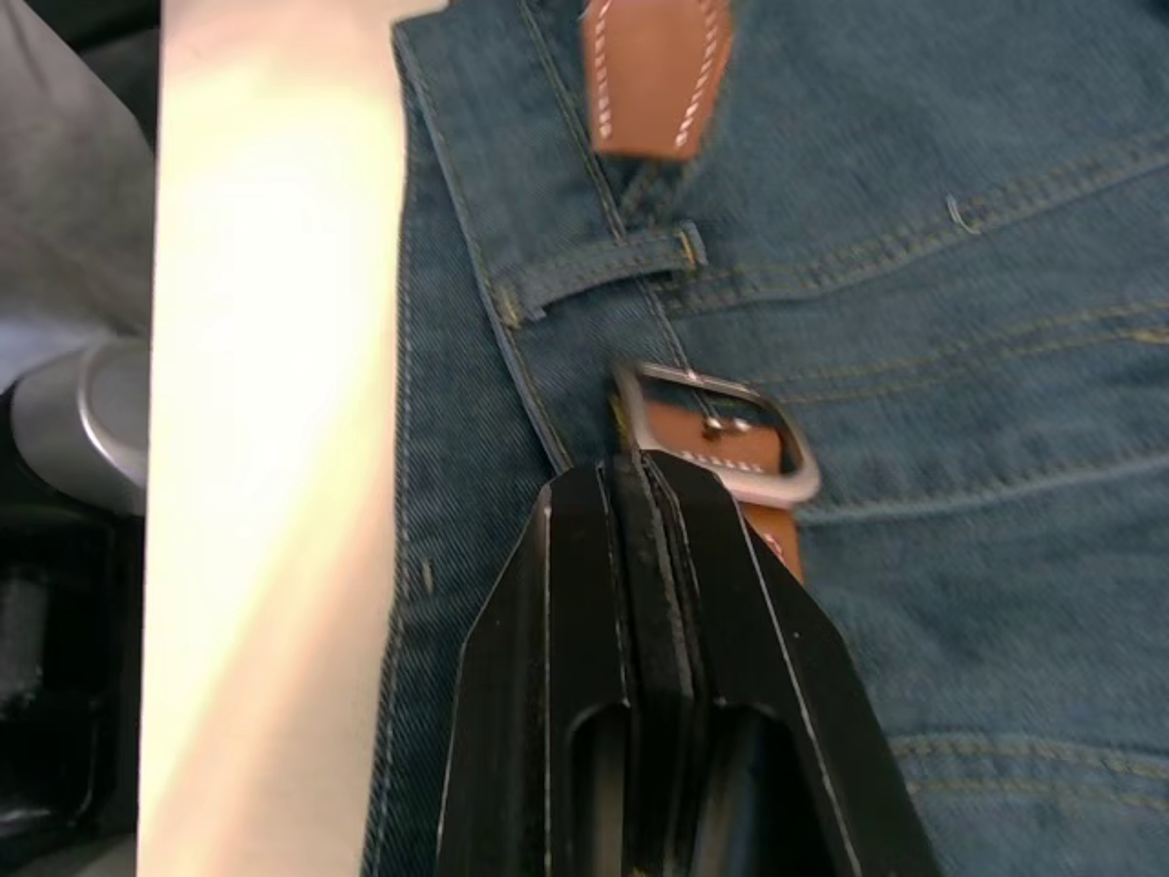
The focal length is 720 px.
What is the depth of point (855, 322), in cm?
13.4
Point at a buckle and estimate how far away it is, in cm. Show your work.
Location: (753, 485)
Endpoints: (615, 376), (819, 482)
Span in pixels = √((819 - 615)² + (482 - 376)²) = 230 px
True span ≈ 3.6 cm
Depth = focal length × true span / span in pixels = 720 × 3.6 / 230 = 11.3 cm
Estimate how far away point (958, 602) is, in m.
0.110
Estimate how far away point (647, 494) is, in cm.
7.6
